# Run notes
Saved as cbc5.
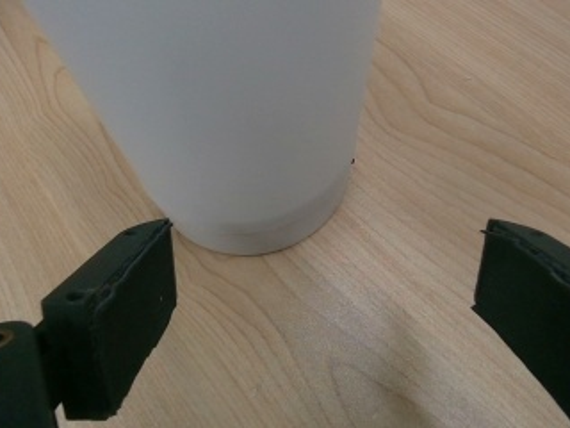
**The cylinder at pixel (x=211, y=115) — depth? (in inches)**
3.3 inches.

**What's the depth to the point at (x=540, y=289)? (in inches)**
2.9 inches.

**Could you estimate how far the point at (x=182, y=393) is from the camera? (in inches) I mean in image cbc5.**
5.1 inches.

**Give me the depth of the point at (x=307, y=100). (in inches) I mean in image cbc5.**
3.5 inches.

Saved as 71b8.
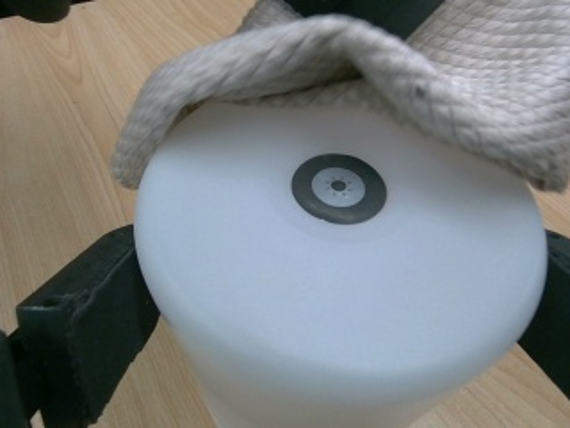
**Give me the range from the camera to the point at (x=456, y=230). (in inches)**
2.7 inches.

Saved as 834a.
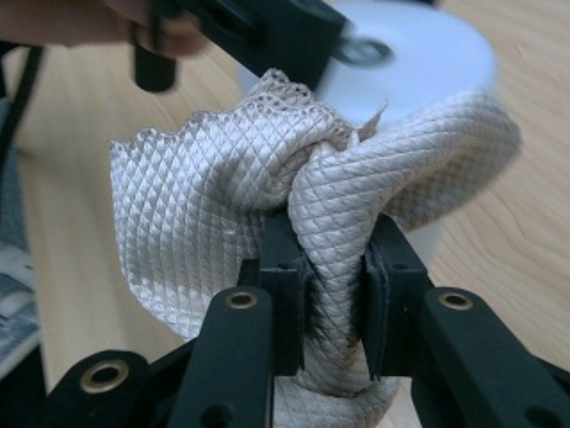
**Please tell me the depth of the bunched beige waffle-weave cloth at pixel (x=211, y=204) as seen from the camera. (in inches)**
3.5 inches.

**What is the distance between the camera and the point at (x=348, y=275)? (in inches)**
3.2 inches.

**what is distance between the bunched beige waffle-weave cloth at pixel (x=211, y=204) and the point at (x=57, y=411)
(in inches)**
2.0 inches.

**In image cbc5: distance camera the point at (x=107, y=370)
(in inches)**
2.6 inches.

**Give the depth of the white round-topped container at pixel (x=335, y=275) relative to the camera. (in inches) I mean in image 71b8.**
2.5 inches.

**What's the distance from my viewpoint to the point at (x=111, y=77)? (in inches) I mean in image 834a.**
14.5 inches.

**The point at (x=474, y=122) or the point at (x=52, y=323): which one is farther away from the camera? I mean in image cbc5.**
The point at (x=474, y=122).

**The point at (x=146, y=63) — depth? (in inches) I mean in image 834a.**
7.7 inches.

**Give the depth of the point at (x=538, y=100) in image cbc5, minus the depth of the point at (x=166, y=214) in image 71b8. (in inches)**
4.4 inches.

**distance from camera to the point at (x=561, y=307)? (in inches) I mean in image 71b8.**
2.8 inches.

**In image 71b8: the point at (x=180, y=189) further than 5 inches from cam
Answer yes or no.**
No.

